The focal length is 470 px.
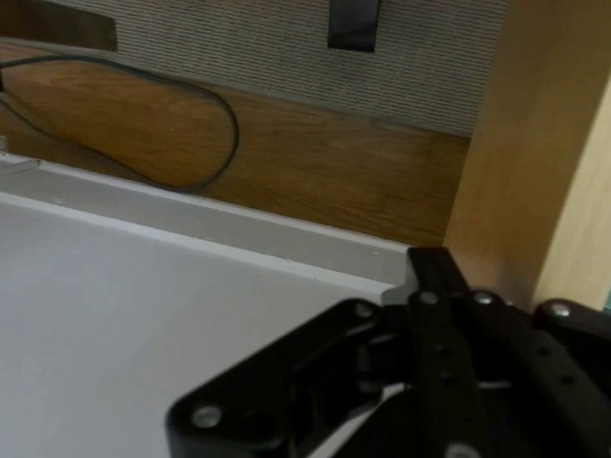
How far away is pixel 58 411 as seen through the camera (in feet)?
1.53

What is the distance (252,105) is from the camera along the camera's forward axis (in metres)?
0.83

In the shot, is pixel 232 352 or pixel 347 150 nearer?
pixel 232 352

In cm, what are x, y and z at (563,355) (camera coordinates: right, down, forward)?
(5.3, 2.6, 9.1)

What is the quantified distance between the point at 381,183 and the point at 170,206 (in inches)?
14.95

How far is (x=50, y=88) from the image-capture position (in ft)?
2.98

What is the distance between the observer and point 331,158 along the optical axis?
83.2 centimetres

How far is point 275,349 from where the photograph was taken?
0.10 metres

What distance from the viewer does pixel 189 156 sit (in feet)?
2.92

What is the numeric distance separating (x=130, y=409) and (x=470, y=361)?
1.518ft

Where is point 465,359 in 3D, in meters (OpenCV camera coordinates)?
(0.032, 0.026, 0.092)

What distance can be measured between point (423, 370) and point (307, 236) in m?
0.74

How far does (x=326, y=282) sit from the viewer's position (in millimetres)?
722

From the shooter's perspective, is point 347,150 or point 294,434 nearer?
point 294,434

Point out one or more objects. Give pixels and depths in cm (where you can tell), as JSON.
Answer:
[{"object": "dark looped cable", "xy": [237, 135]}, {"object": "white board", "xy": [121, 317], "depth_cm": 59.3}, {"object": "top drawer", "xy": [547, 146]}]

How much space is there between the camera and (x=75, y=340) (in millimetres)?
551

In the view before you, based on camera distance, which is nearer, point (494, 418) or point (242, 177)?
point (494, 418)

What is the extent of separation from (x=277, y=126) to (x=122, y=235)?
1.034 ft
